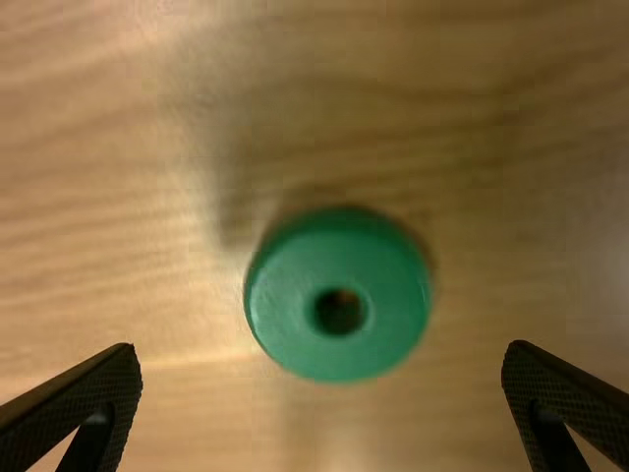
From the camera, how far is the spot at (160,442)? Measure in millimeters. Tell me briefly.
The spot at (160,442) has a depth from the camera of 165 mm.
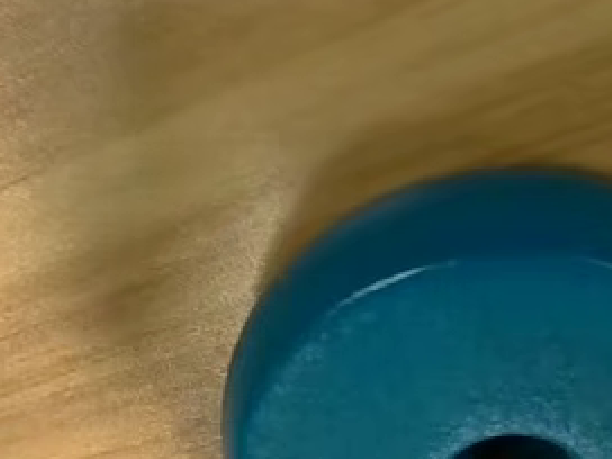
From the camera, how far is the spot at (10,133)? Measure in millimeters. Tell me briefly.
The spot at (10,133) has a depth from the camera of 107 mm.
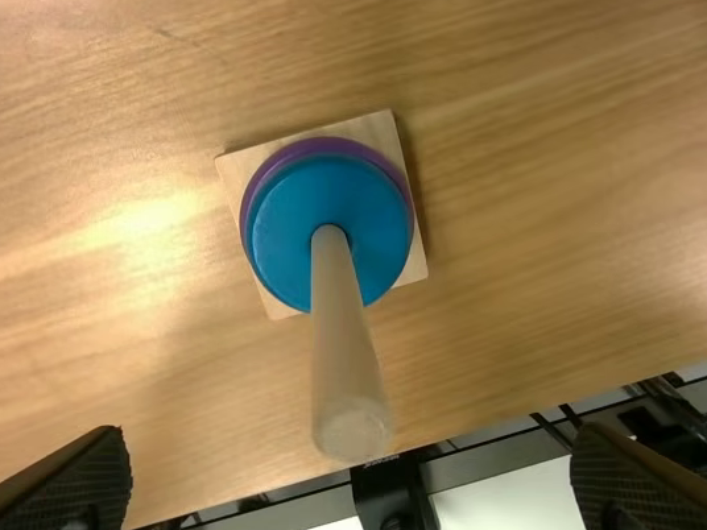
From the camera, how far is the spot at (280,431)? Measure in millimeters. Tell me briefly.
The spot at (280,431) has a depth from the camera of 301 mm.
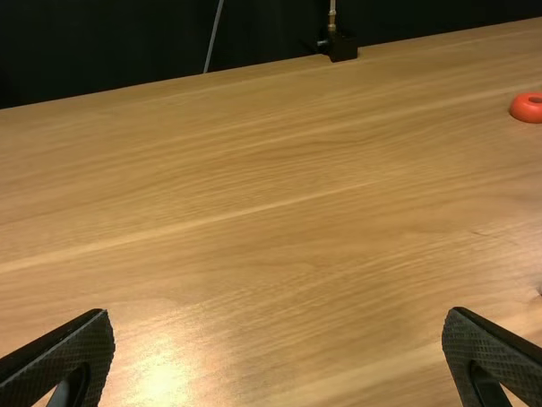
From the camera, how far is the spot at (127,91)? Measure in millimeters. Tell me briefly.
The spot at (127,91) has a depth from the camera of 547 mm.
